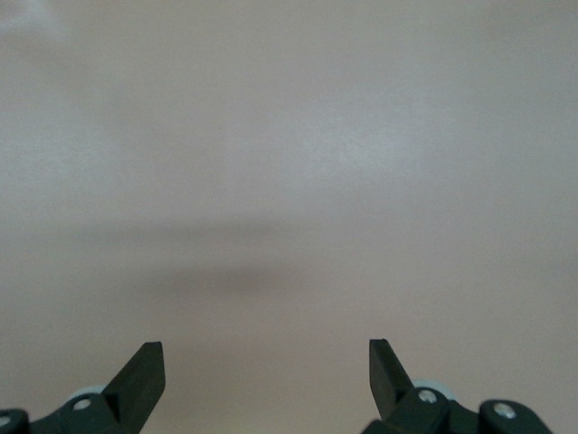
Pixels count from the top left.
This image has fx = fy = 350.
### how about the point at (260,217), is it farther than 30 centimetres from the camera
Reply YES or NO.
YES

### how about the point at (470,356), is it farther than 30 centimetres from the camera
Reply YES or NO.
YES

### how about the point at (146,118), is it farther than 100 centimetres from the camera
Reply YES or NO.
NO

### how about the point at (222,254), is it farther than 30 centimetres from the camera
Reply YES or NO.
YES

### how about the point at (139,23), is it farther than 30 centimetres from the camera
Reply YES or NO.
YES

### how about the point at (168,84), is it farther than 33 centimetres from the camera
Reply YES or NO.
YES

